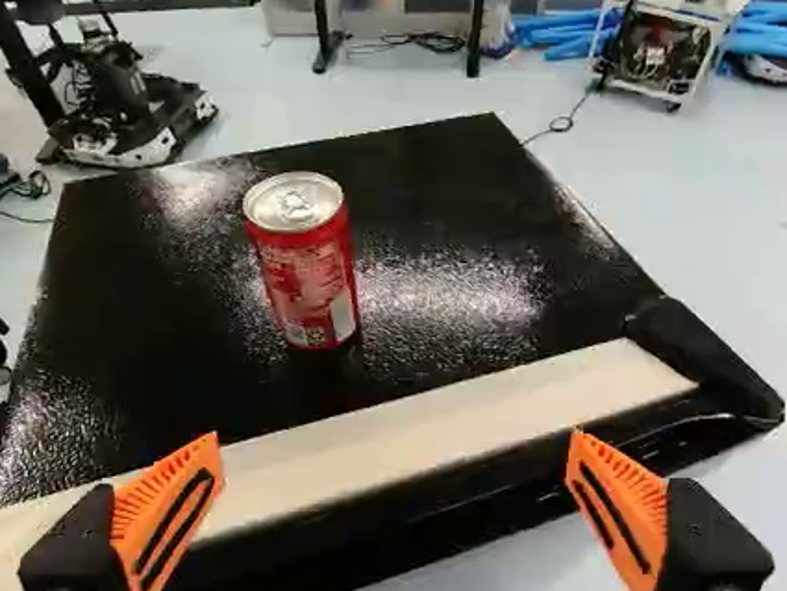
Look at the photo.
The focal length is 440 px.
[request] What length does the red can at (295,210) have? A rough figure will do. Don't use digits.
[reply] One hundred twelve millimetres.
[request] For my lab report, what is the width of the red can at (295,210)? A rough figure will do. Don't use digits.
[reply] Fifty-two millimetres.
